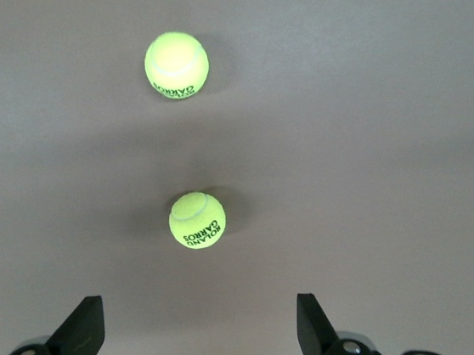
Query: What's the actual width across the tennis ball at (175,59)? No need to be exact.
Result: ~0.06 metres
